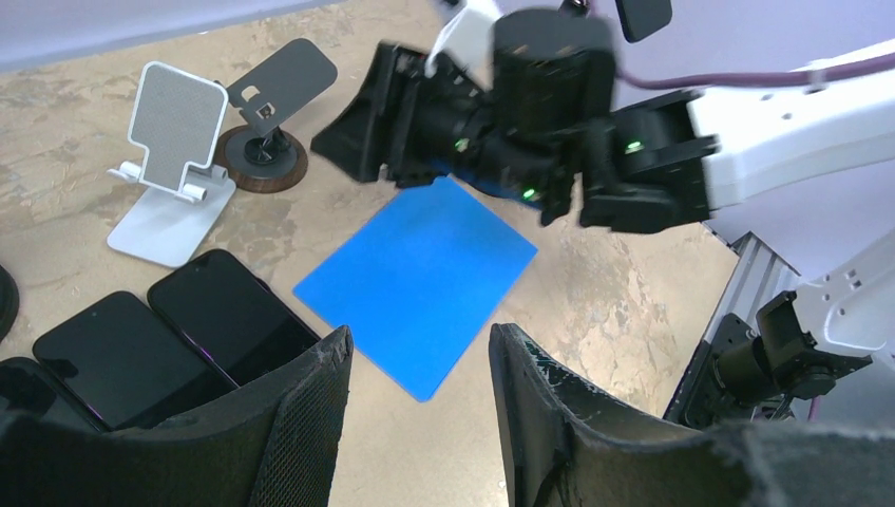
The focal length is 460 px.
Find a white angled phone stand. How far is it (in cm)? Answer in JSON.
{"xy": [159, 232], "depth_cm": 39.6}
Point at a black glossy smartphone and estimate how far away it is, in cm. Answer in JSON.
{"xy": [32, 393], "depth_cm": 30.4}
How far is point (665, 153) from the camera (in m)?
0.259
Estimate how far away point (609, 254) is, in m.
0.592
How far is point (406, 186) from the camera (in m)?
0.345
